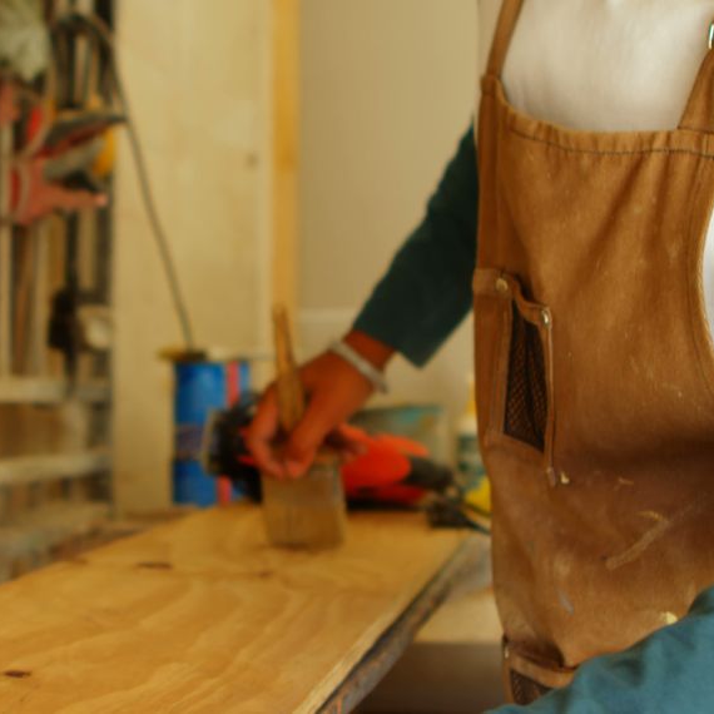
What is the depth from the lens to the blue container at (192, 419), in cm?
249.0
